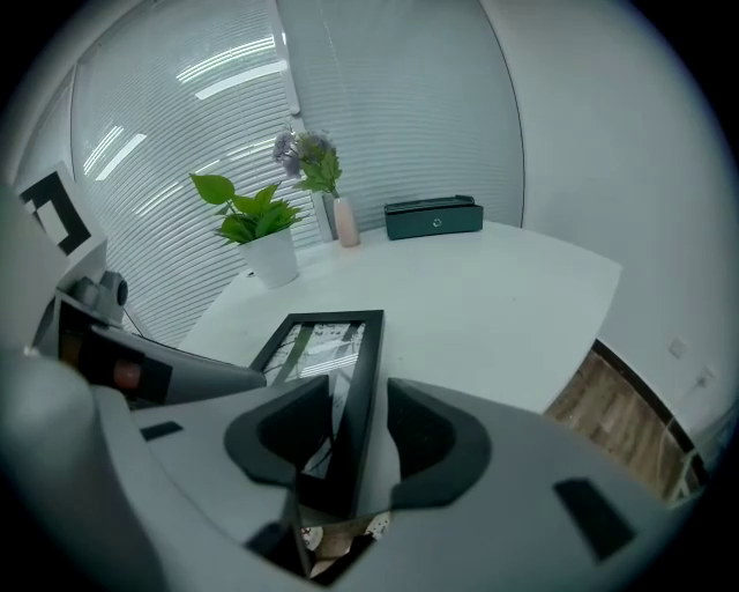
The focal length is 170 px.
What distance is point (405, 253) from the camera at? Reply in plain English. About 12.5 inches.
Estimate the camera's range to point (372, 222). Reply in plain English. Roughly 22.9 inches.
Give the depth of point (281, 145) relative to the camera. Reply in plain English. It's roughly 10.1 inches from the lens.
